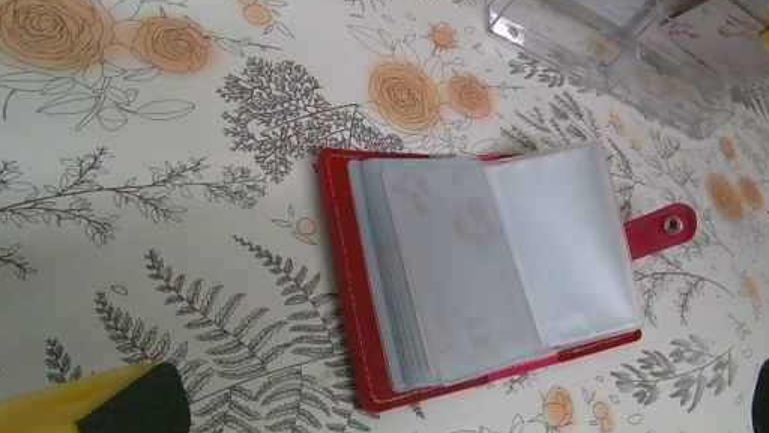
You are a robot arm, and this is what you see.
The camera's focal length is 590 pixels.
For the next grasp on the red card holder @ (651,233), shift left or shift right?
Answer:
right
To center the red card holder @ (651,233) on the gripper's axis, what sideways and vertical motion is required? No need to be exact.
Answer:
10 centimetres right / 9 centimetres down
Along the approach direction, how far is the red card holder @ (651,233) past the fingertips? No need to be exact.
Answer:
20 centimetres
